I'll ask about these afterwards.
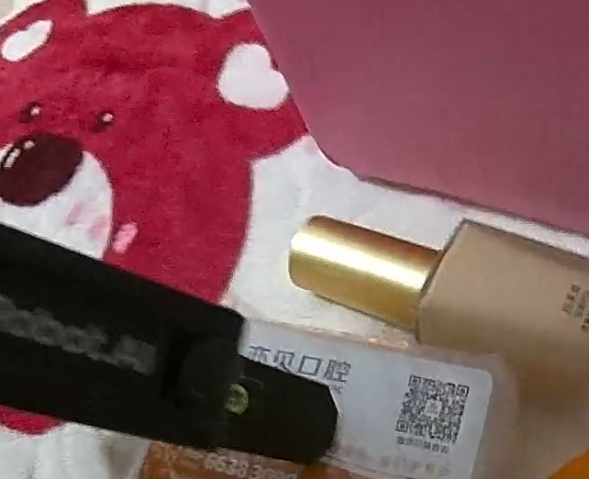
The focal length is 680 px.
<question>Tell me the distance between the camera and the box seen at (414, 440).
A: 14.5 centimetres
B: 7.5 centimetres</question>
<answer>A</answer>
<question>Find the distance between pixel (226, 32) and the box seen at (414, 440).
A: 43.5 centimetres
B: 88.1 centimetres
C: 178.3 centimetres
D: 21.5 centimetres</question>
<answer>D</answer>
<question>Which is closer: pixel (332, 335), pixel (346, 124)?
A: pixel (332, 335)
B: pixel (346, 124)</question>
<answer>A</answer>
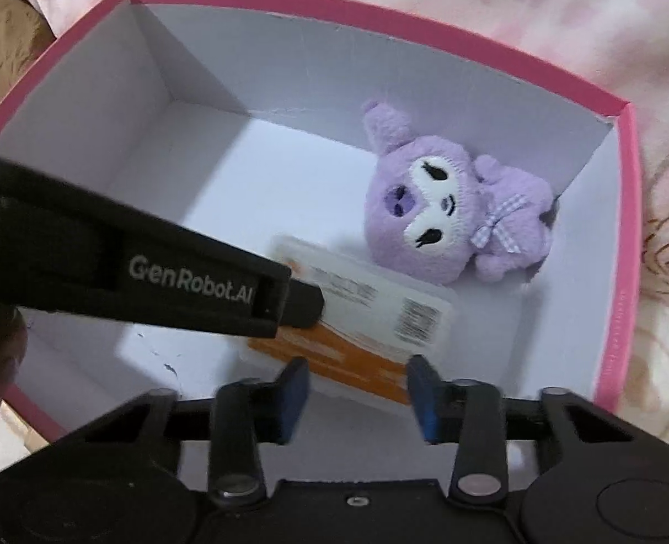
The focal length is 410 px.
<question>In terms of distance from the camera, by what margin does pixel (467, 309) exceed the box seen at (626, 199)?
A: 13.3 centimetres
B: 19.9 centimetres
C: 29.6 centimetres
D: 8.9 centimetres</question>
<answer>D</answer>
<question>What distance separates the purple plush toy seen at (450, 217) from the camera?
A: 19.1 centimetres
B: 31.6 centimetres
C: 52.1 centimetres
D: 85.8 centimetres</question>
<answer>A</answer>
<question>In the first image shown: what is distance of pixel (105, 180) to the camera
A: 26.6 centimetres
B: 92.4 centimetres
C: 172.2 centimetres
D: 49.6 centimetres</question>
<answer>A</answer>
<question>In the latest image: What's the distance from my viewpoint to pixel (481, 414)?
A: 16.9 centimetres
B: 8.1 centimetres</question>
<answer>B</answer>
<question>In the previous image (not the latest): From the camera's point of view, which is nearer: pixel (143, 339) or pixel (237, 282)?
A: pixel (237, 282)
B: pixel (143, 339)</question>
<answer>B</answer>
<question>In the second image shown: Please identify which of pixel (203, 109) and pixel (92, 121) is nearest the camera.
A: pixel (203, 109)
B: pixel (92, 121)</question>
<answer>B</answer>
